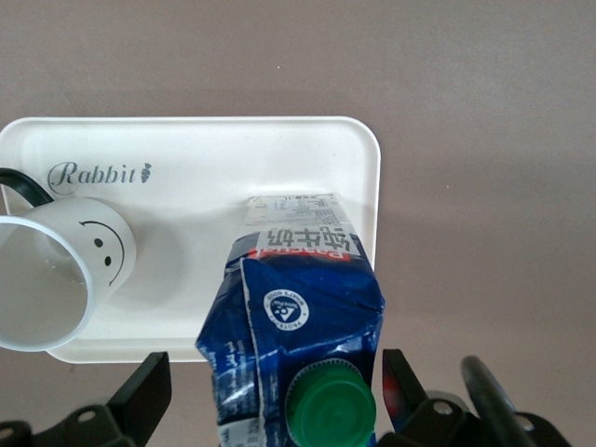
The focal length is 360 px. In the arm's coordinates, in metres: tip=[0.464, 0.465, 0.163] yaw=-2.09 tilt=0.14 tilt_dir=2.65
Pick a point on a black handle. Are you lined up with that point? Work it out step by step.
Black handle: at (11, 177)
Spot straight below the gripper: (276, 356)
Offset right in the image ~ -0.207 m
Offset up in the image ~ 0.068 m
Image right, in the arm's axes = (cos(yaw), sin(yaw)) = (cos(-2.09), sin(-2.09)) = (-0.496, -0.868)
Image up, in the arm's axes = (-sin(yaw), cos(yaw)) = (0.868, -0.496)
Move = offset right * image right + offset up * image up = -0.207 * (-0.496, -0.868) + 0.068 * (0.868, -0.496) = (0.162, 0.146) m
Target = tip + move = (0.464, 0.465) + (0.162, 0.146) = (0.626, 0.611) m
Distance to move = sqrt(0.162**2 + 0.146**2) = 0.218 m
Lined up (within 0.02 m)? 0.218 >= 0.02, so no
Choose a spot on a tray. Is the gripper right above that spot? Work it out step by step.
Tray: at (181, 177)
Spot straight below the gripper: (276, 356)
Offset right in the image ~ -0.085 m
Offset up in the image ~ 0.063 m
Image right, in the arm's axes = (cos(yaw), sin(yaw)) = (cos(-2.09), sin(-2.09)) = (-0.496, -0.868)
Image up, in the arm's axes = (-sin(yaw), cos(yaw)) = (0.868, -0.496)
Move = offset right * image right + offset up * image up = -0.085 * (-0.496, -0.868) + 0.063 * (0.868, -0.496) = (0.097, 0.043) m
Target = tip + move = (0.464, 0.465) + (0.097, 0.043) = (0.561, 0.508) m
Distance to move = sqrt(0.097**2 + 0.043**2) = 0.106 m
Lined up (within 0.02 m)? 0.106 >= 0.02, so no
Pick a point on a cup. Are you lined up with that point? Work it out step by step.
Cup: at (50, 295)
Spot straight below the gripper: (276, 356)
Offset right in the image ~ -0.185 m
Offset up in the image ~ -0.024 m (measured in the arm's xy plane; from this camera angle, the point appears above the landing spot)
Image right, in the arm's axes = (cos(yaw), sin(yaw)) = (cos(-2.09), sin(-2.09)) = (-0.496, -0.868)
Image up, in the arm's axes = (-sin(yaw), cos(yaw)) = (0.868, -0.496)
Move = offset right * image right + offset up * image up = -0.185 * (-0.496, -0.868) + (-0.024) * (0.868, -0.496) = (0.071, 0.172) m
Target = tip + move = (0.464, 0.465) + (0.071, 0.172) = (0.535, 0.637) m
Distance to move = sqrt(0.071**2 + 0.172**2) = 0.186 m
Lined up (within 0.02 m)? 0.186 >= 0.02, so no
